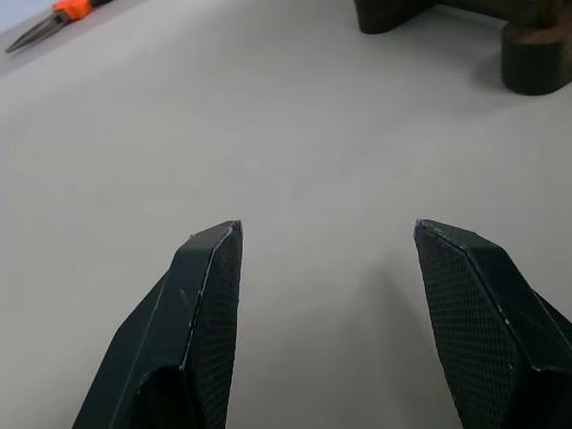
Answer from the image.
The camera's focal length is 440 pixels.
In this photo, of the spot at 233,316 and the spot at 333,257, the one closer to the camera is the spot at 233,316.
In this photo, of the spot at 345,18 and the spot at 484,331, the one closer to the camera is the spot at 484,331.
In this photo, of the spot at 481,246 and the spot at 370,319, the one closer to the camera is the spot at 481,246.
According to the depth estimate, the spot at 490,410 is 0.068 m from the camera.
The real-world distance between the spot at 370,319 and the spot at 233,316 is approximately 0.036 m.
